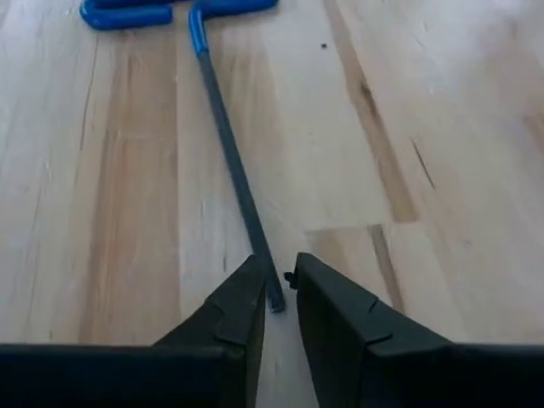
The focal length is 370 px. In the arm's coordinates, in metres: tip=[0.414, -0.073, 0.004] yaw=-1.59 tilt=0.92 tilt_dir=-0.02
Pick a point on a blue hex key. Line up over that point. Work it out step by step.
Blue hex key: at (141, 17)
Spot straight below the gripper: (281, 285)
Error right in the picture ≈ -0.065 m
Error up in the picture ≈ 0.133 m
Picture right, in the arm's axes = (cos(yaw), sin(yaw)) = (cos(-1.59), sin(-1.59)) = (-0.019, -1.000)
Picture up, in the arm's axes = (-sin(yaw), cos(yaw)) = (1.000, -0.019)
Move = error right * picture right + error up * picture up = -0.065 * (-0.019, -1.000) + 0.133 * (1.000, -0.019) = (0.134, 0.062) m
Target = tip + move = (0.414, -0.073) + (0.134, 0.062) = (0.548, -0.011) m
Length of the move = sqrt(0.134^2 + 0.062^2) = 0.148 m
Lined up to begin with (within 0.02 m)? 0.148 >= 0.02, so no
